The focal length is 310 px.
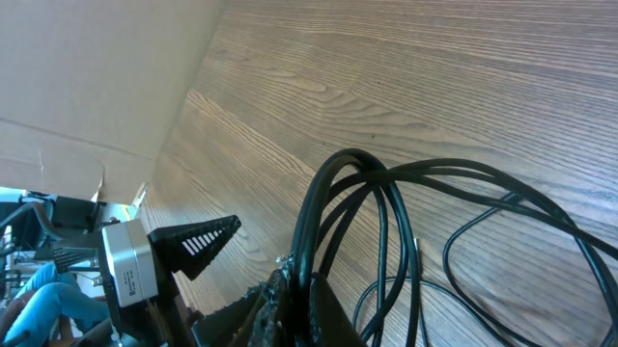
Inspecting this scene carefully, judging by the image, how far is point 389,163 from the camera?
398 millimetres

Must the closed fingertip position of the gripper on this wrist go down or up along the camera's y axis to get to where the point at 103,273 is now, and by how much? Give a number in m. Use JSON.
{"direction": "down", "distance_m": 0.028}

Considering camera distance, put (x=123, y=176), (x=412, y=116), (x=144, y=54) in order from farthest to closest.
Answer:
1. (x=123, y=176)
2. (x=144, y=54)
3. (x=412, y=116)

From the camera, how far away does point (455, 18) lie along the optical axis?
382 millimetres

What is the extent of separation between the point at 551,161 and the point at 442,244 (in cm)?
12.8

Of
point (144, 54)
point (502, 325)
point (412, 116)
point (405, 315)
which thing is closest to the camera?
point (502, 325)

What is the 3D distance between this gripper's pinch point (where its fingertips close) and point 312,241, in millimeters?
16

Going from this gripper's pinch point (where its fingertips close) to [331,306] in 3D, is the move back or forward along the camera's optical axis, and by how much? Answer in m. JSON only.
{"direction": "back", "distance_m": 0.026}

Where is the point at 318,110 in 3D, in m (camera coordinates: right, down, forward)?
(0.019, -0.098, 0.501)

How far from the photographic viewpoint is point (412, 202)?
0.365 metres

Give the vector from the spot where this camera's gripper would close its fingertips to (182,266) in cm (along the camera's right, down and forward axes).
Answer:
(-11.9, 5.7, 20.6)

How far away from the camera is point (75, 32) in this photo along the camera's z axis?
649mm

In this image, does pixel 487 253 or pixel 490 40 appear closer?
pixel 487 253

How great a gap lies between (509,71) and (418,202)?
0.554 feet

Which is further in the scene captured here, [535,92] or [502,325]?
[535,92]

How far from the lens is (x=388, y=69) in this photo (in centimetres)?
43.0

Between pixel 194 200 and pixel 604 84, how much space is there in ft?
2.198

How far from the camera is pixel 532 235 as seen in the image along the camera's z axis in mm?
284

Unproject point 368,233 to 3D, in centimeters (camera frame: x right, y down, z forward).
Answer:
(7.8, 7.8, 39.4)

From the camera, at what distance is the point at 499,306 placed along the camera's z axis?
0.288 m

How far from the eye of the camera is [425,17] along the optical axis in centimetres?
41.0

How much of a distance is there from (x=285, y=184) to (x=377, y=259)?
198mm

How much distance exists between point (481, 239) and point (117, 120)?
0.813 meters

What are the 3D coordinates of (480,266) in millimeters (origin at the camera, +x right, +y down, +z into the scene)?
(172, 94, 306)

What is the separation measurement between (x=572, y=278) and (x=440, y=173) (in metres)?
0.144

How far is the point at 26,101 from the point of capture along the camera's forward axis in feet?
2.113

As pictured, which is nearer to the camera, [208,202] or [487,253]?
[487,253]
